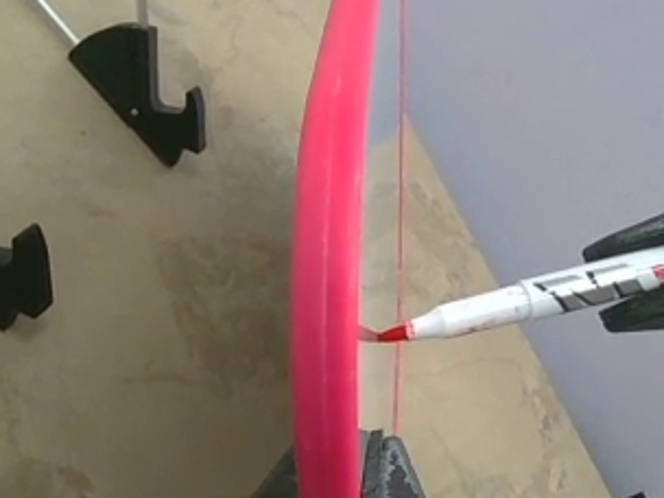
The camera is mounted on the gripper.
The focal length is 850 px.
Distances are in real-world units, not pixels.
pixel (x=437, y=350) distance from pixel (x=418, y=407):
2.7 in.
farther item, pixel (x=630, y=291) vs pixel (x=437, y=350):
Pixel (x=437, y=350).
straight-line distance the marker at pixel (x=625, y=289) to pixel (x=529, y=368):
19.5 in.
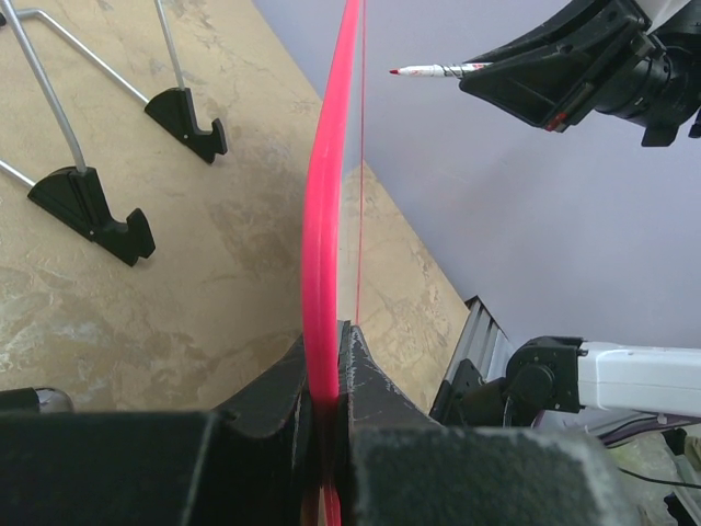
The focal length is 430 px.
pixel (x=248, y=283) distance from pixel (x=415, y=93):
17.7 in.
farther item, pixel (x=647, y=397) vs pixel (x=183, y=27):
Pixel (x=183, y=27).
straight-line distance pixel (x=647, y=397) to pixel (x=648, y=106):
9.8 in.
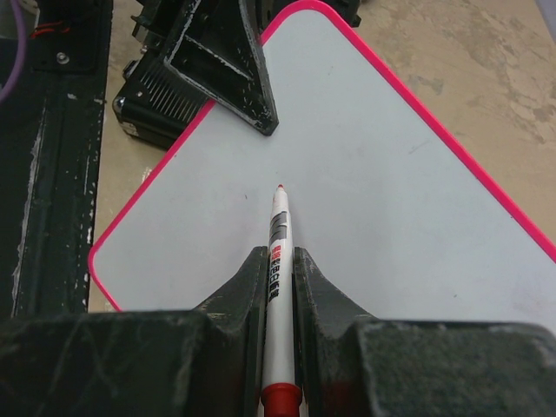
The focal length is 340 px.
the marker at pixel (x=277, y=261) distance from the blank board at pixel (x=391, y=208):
4.4 in.
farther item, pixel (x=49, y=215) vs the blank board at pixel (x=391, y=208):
Pixel (x=49, y=215).
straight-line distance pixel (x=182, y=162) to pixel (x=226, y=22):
3.9 in.
